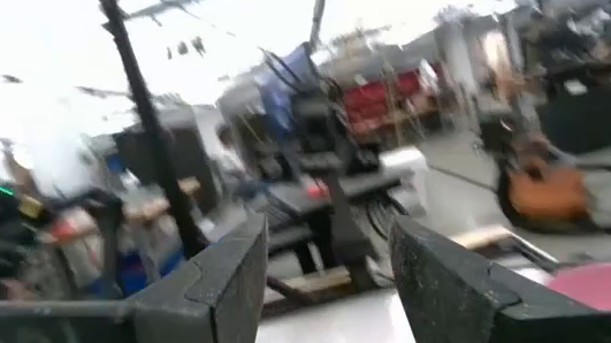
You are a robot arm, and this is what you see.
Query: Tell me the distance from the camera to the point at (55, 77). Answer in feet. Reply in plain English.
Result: 11.6 feet.
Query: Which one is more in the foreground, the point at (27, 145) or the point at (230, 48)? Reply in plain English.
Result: the point at (27, 145)
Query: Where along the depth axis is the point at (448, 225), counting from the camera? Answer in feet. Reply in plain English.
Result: Maybe 10.5 feet.
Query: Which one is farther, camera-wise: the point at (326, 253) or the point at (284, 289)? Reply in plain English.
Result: My answer is the point at (326, 253).
